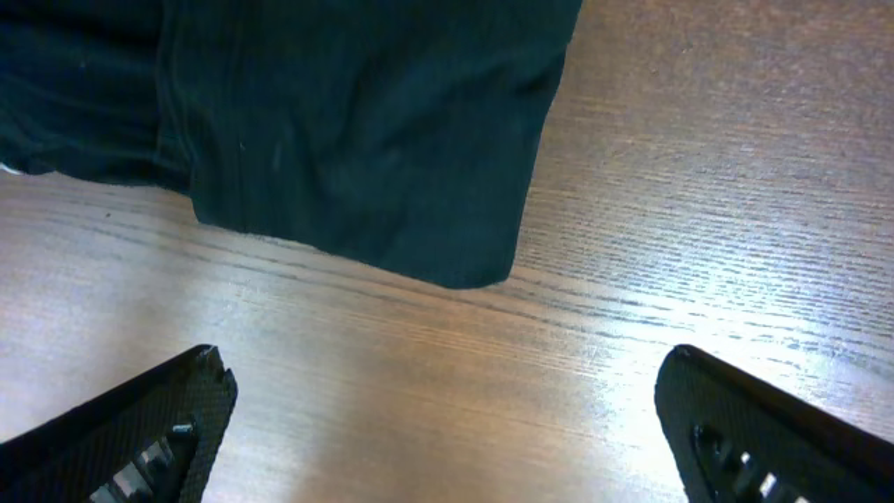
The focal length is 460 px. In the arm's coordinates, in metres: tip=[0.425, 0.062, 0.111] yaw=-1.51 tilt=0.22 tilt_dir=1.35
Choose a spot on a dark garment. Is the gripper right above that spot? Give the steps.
Dark garment: pixel (342, 118)
Spot straight below the gripper: (500, 234)
Offset right in the image ≈ -0.068 m
Offset up in the image ≈ 0.049 m
Image right, in the arm's axes = (cos(yaw), sin(yaw)) = (cos(-1.51), sin(-1.51)) = (0.061, -0.998)
Image up, in the arm's axes = (-sin(yaw), cos(yaw)) = (0.998, 0.061)
Move = offset right · image right + offset up · image up = -0.068 · (0.061, -0.998) + 0.049 · (0.998, 0.061) = (0.045, 0.071) m
Goal = tip + move = (0.425, 0.062) + (0.045, 0.071) = (0.470, 0.133) m
Length of the move = √(0.045² + 0.071²) = 0.084 m
Lined up (within 0.02 m)? 0.084 ≥ 0.02, so no
